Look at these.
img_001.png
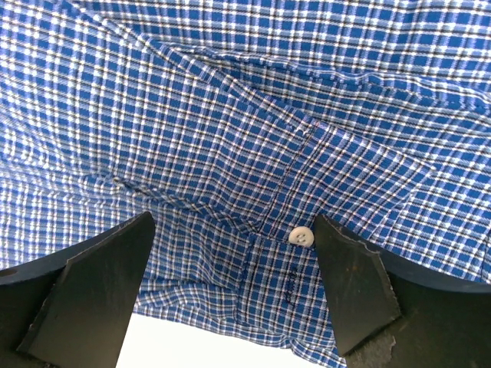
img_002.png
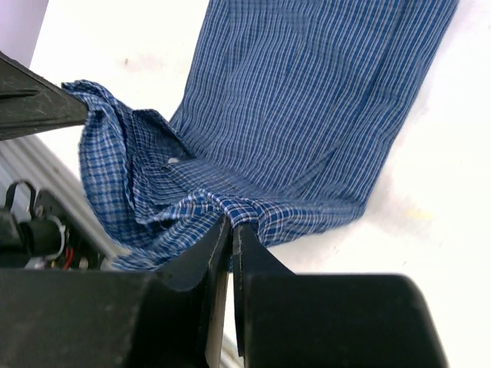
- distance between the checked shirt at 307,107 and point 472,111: 13.5 cm
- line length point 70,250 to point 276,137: 40.8 cm
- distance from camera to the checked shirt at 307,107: 29.5 cm
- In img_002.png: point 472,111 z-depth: 23.6 cm
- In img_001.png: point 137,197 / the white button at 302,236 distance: 8.3 cm
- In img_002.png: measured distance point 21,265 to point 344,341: 53.2 cm
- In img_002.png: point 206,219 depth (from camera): 19.2 cm
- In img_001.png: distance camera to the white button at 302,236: 14.3 cm
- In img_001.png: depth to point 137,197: 14.9 cm
